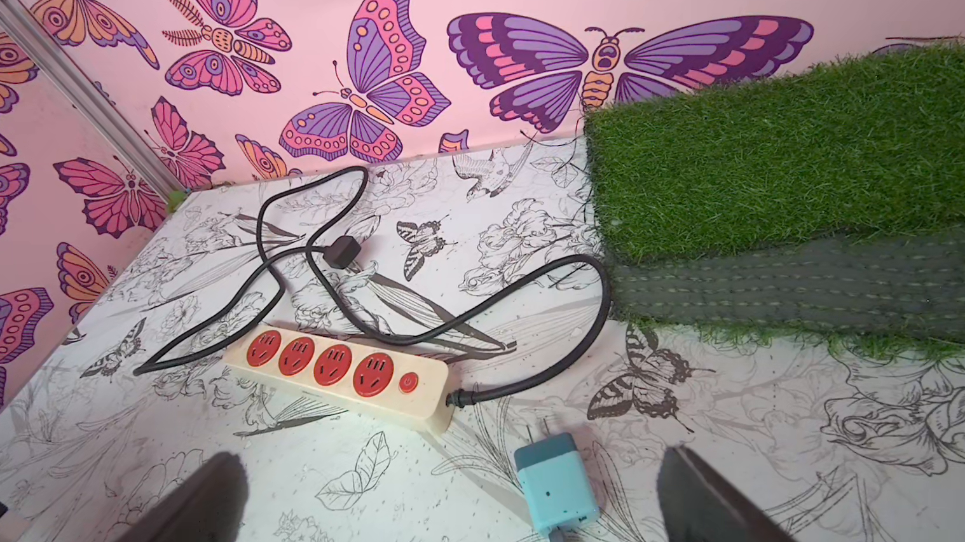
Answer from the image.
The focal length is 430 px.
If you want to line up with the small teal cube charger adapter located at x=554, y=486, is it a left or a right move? right
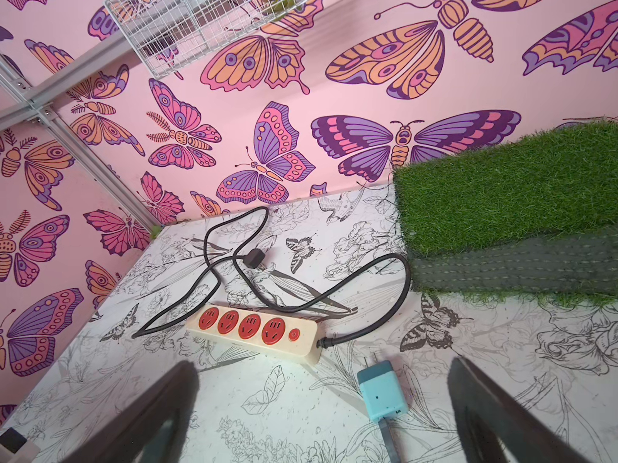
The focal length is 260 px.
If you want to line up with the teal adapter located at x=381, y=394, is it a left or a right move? right
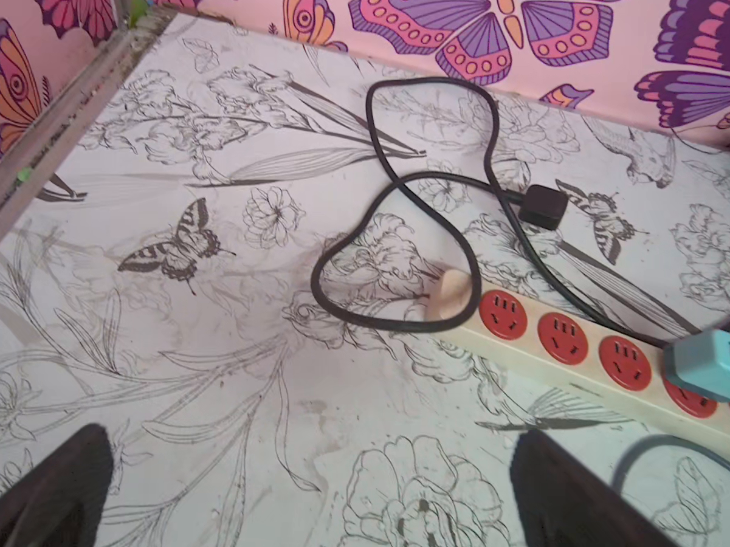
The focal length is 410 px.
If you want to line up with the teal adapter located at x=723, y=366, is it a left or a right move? right
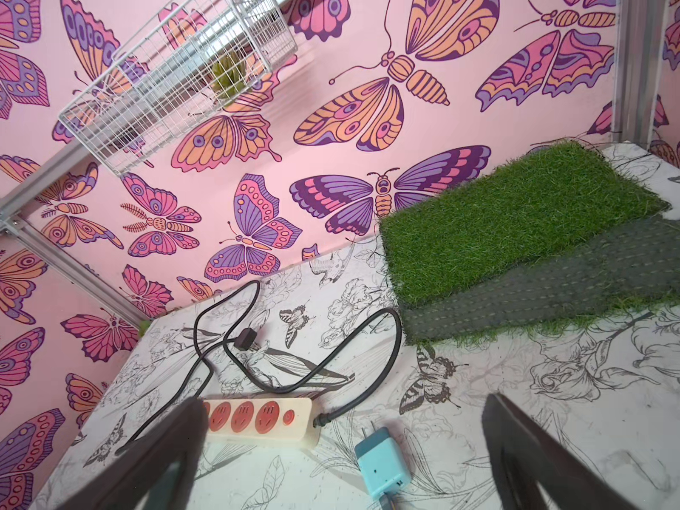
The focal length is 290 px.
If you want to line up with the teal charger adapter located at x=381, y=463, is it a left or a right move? right
